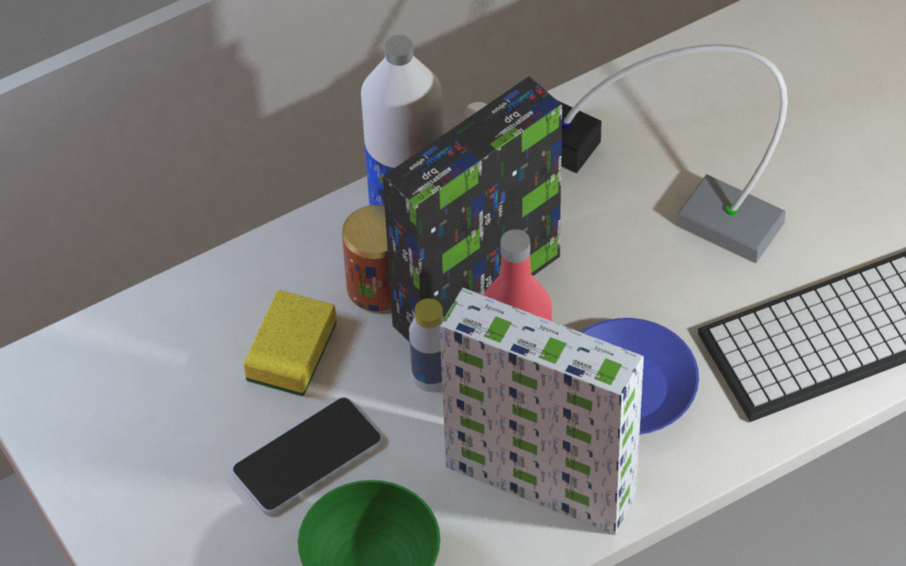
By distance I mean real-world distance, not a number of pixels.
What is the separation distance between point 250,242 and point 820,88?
0.70 m

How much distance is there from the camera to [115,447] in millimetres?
3183

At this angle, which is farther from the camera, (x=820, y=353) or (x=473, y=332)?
(x=820, y=353)

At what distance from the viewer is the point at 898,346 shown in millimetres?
3219

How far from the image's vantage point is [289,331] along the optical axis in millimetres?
3228

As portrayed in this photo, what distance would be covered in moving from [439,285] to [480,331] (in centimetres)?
23.9

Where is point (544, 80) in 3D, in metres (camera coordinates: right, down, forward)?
(0.122, -0.271, 3.892)

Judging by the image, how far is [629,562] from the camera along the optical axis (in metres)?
3.80

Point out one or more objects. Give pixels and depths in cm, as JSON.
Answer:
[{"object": "phone", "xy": [306, 455], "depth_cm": 316.2}, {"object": "bottle", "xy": [426, 345], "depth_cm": 314.6}]

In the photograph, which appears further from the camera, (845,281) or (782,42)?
(782,42)

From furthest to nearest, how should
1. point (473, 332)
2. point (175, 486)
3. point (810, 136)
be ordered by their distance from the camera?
point (810, 136)
point (175, 486)
point (473, 332)

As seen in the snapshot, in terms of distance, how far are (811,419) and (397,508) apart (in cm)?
46.8

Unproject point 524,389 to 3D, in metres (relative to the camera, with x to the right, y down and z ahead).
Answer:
(0.072, 0.108, 2.963)

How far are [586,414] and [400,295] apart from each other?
34.0 centimetres

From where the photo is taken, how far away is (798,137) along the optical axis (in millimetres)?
3417

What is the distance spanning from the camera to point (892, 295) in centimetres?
326.3

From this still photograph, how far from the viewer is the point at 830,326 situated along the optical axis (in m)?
3.24

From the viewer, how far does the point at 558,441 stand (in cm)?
301.0
